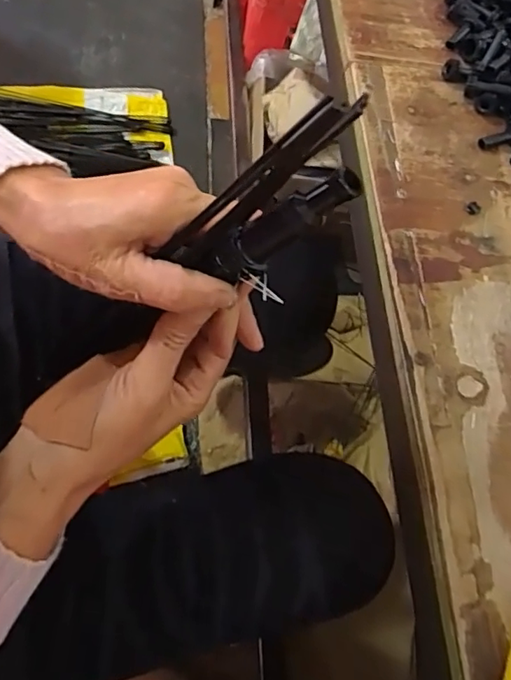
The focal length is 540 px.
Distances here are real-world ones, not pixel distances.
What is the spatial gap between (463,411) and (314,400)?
27.56 inches

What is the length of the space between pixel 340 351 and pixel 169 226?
0.90 metres

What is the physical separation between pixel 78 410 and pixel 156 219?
0.11m

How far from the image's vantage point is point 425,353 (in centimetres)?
38.4

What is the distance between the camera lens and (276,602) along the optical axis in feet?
1.31

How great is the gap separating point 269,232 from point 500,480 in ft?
0.80

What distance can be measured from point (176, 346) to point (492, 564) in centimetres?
22.8

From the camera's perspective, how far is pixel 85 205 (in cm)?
25.1

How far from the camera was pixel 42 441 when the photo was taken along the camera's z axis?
0.937 ft

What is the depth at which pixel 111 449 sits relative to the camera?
0.923ft

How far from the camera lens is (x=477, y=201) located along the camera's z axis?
1.368ft

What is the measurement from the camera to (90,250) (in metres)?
0.25

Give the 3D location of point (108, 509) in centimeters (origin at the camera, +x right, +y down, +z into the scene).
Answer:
(-11.5, 11.7, 45.4)

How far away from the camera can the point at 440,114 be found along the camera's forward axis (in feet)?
1.43

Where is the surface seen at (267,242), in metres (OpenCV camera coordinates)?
(0.004, -0.046, 0.229)

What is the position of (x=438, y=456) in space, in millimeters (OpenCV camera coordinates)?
(112, 61, 369)

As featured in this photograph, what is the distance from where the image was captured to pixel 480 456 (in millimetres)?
375
